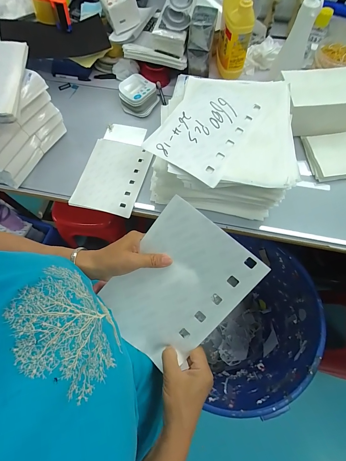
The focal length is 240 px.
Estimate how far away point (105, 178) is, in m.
0.648
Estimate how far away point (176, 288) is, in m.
0.350
